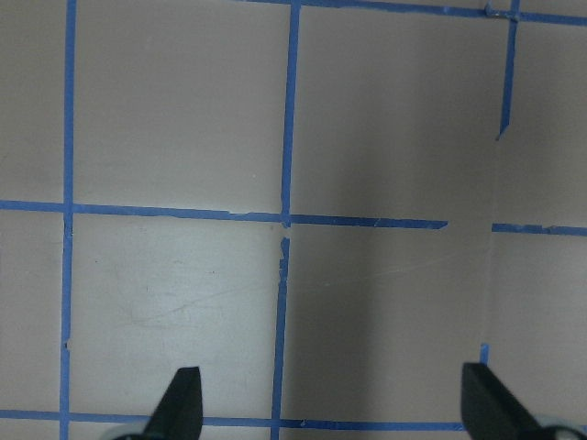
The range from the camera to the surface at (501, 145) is 48.5 cm.
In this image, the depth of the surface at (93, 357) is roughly 48.2 cm.
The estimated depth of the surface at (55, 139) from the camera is 46.6 cm.
